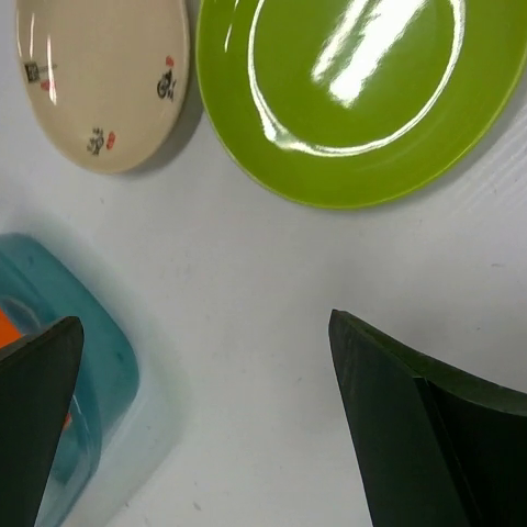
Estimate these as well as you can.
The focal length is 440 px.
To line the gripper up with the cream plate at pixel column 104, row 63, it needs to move 7.0 centimetres to the left.
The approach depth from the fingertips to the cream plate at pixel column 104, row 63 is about 20.2 centimetres.
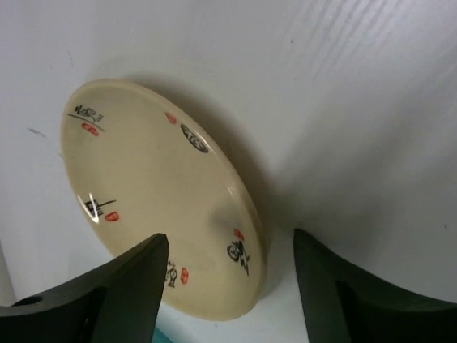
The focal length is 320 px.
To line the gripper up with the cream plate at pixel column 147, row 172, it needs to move 4.9 centimetres to the left.
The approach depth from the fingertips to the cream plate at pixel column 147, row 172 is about 4.8 centimetres.
